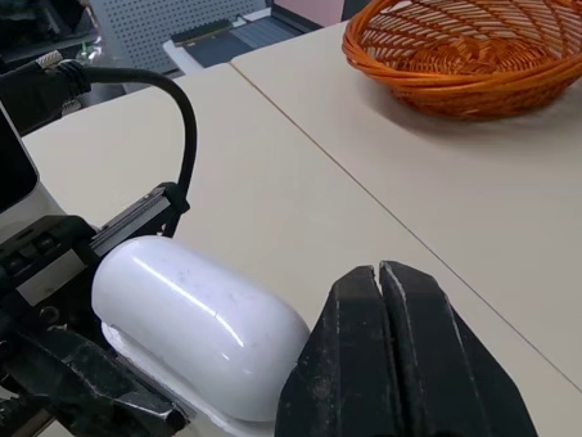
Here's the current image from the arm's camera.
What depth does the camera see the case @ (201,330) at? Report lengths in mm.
91 millimetres
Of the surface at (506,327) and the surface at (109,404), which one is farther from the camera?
the surface at (506,327)
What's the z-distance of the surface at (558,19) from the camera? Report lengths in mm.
537 millimetres
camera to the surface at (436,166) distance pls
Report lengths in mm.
453 millimetres
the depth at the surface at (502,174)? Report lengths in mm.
428 millimetres
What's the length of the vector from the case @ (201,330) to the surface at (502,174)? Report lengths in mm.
398 millimetres
